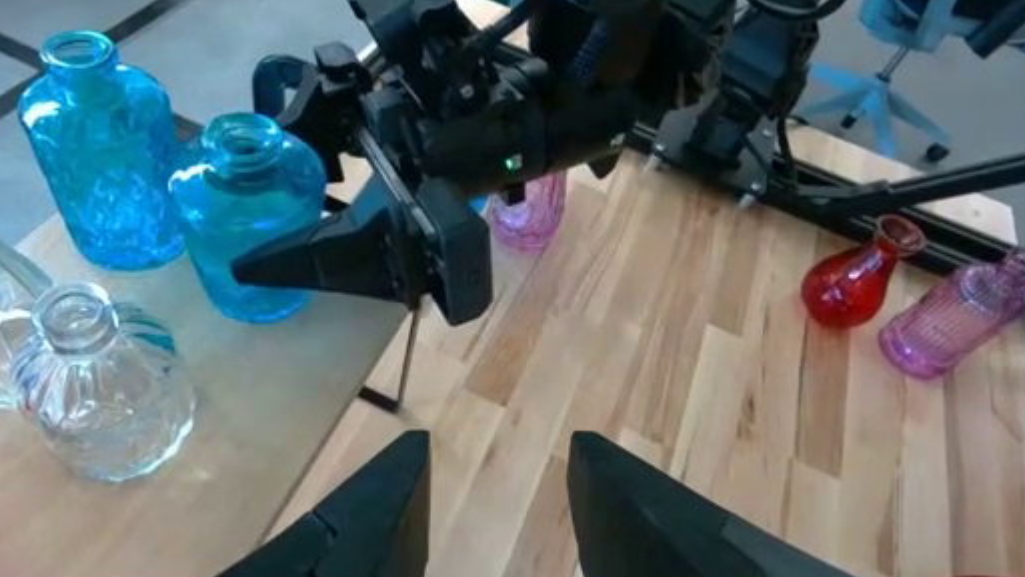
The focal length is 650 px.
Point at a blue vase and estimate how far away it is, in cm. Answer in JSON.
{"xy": [97, 119], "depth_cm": 28.1}
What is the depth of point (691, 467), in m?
0.498
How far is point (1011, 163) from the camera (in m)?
0.582
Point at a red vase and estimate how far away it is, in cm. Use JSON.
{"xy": [843, 283], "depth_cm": 58.1}
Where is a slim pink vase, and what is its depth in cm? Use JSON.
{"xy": [977, 299], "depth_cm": 53.0}
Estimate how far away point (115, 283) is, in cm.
33.4
